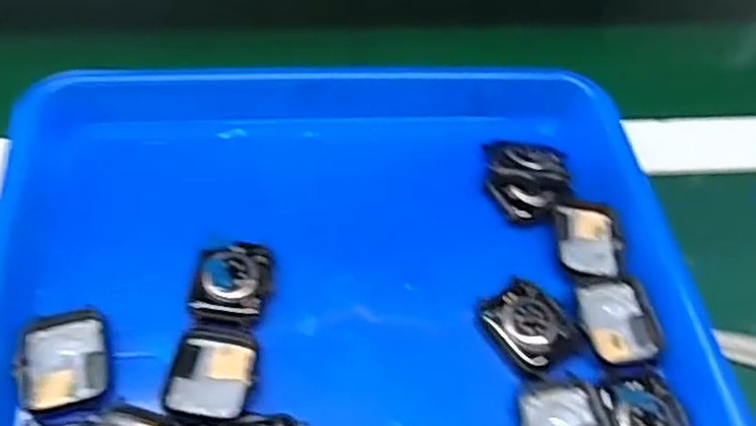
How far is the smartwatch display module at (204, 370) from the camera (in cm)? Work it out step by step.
Opposite edges: (166, 379), (257, 378)
True size ≈ 3.9 cm
Size in the image = √((257 − 166)² + (379 − 378)²) = 91 px
Focal length ≈ 740 px
Distance from the camera = focal length × true size / size in the image = 740 × 3.9 / 91 = 31.7 cm
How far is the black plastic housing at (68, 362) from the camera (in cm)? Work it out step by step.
Opposite edges: (59, 315), (59, 412)
True size ≈ 4.2 cm
Size in the image = 412 − 315 = 97 px
Distance from the camera = focal length × true size / size in the image = 740 × 4.2 / 97 = 32.0 cm
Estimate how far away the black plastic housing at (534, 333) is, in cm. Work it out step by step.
Opposite edges: (501, 289), (555, 366)
True size ≈ 4.4 cm
Size in the image = √((555 − 501)² + (366 − 289)²) = 94 px
Distance from the camera = focal length × true size / size in the image = 740 × 4.4 / 94 = 34.6 cm
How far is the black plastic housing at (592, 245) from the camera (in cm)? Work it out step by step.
Opposite edges: (588, 204), (588, 278)
True size ≈ 3.9 cm
Size in the image = 278 − 204 = 74 px
Distance from the camera = focal length × true size / size in the image = 740 × 3.9 / 74 = 39.0 cm
